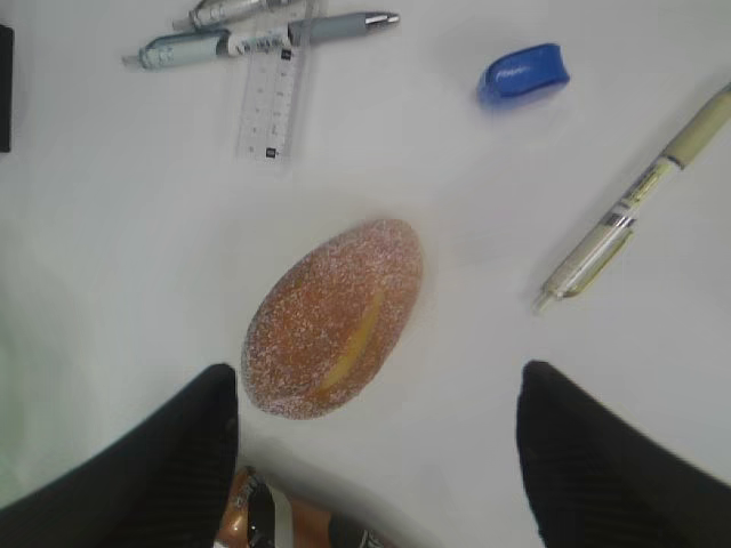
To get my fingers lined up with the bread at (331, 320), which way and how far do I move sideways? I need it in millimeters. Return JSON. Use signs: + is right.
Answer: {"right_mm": -18}
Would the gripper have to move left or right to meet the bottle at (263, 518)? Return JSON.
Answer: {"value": "left"}
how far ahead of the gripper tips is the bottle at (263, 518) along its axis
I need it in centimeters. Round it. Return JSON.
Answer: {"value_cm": 11}
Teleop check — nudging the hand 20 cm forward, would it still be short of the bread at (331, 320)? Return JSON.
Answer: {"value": false}
